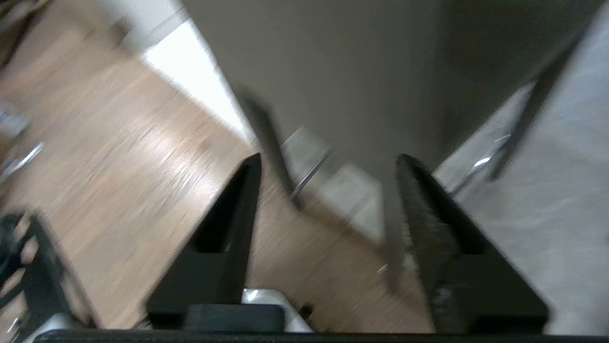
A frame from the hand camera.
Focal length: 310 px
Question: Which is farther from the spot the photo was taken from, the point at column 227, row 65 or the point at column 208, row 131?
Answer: point at column 208, row 131

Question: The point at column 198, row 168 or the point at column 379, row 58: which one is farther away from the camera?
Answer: point at column 198, row 168

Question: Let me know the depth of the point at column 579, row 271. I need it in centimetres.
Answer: 67.7

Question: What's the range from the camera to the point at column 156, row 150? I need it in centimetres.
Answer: 120.6

